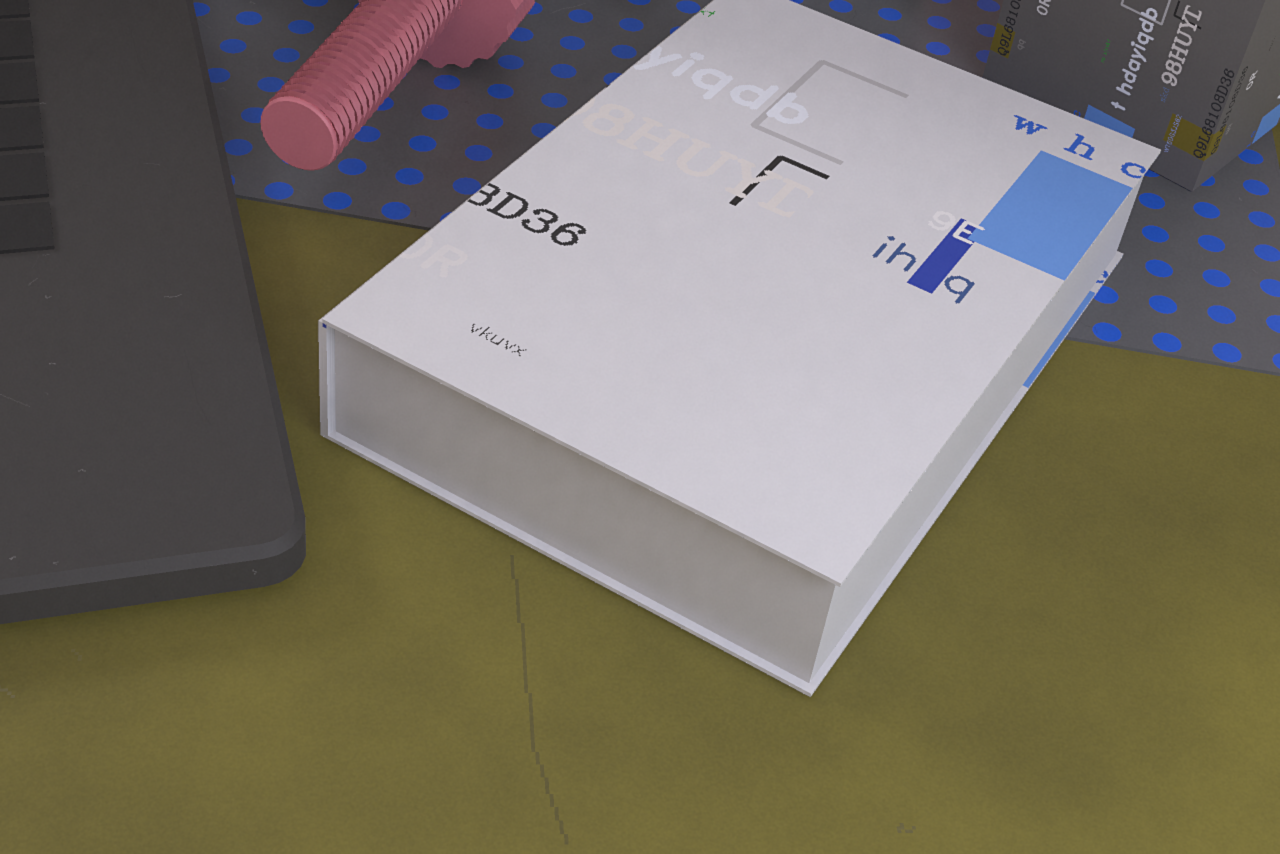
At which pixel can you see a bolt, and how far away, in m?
(376, 67), 0.440 m

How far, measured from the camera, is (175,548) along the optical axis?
34.8cm

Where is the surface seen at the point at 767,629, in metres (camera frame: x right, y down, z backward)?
(0.024, 0.038, -0.352)

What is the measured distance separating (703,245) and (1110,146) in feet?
0.37

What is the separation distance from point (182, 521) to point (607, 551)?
3.22 inches

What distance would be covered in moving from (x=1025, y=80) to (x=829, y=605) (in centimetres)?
22.3

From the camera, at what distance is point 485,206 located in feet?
1.31

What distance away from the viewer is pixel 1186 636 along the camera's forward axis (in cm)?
37.7

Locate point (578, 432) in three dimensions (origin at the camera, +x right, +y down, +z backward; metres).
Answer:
(-0.012, 0.001, -0.352)

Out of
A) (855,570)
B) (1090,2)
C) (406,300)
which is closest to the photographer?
(855,570)

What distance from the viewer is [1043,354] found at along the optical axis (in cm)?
43.2

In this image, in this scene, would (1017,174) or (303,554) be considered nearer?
(303,554)

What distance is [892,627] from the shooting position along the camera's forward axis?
370 mm

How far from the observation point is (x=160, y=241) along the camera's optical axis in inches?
16.23

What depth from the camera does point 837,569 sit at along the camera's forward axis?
0.33 m

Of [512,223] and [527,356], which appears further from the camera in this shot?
[512,223]

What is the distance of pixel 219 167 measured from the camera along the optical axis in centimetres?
43.4

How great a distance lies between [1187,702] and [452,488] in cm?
15.2
